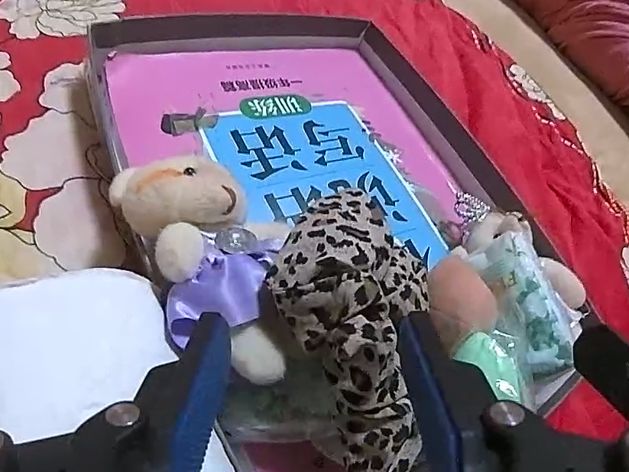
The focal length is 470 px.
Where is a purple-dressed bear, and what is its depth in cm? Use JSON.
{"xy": [202, 235], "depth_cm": 16.1}
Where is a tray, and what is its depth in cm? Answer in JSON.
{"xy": [362, 28], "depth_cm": 36.4}
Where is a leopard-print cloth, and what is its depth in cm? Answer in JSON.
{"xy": [355, 319], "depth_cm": 14.3}
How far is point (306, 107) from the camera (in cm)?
30.9
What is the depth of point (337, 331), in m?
0.14
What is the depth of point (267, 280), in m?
0.15
